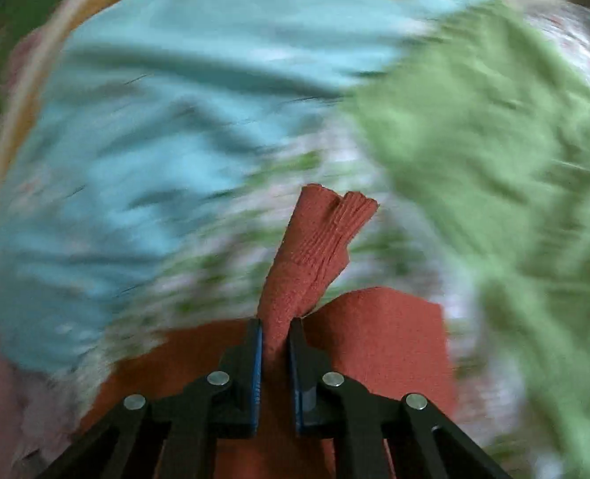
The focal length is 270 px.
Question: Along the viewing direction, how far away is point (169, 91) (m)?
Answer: About 0.261 m.

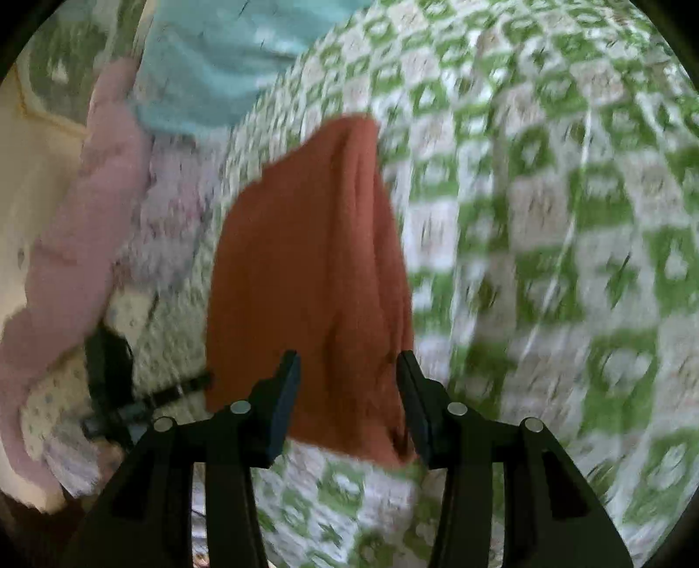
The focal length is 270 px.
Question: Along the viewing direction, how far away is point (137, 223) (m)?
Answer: About 0.515 m.

